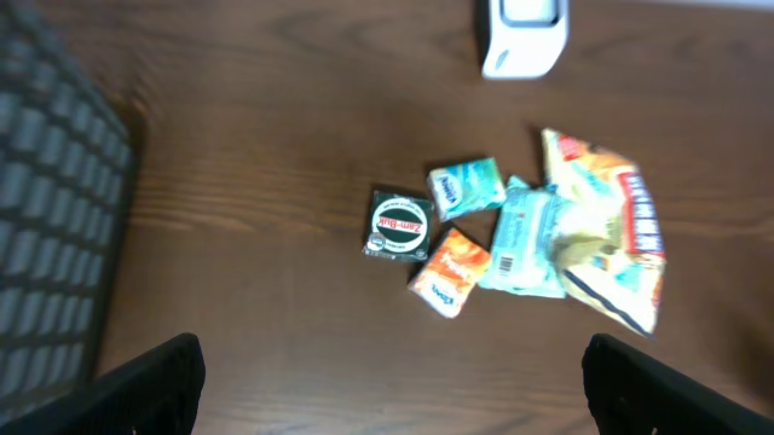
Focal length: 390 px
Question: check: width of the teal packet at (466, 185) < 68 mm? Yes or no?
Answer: Yes

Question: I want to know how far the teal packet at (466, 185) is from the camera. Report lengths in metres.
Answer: Estimated at 0.41 m.

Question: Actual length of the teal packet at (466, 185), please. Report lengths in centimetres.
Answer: My estimate is 7 cm.

